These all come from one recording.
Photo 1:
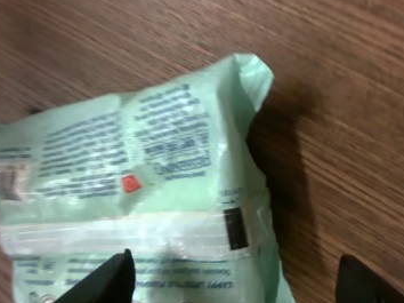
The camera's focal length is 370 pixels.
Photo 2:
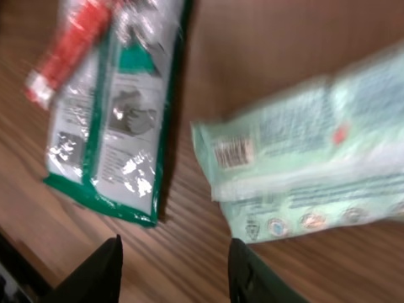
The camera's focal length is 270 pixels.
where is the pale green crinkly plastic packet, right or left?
right

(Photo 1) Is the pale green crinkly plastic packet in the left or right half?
left

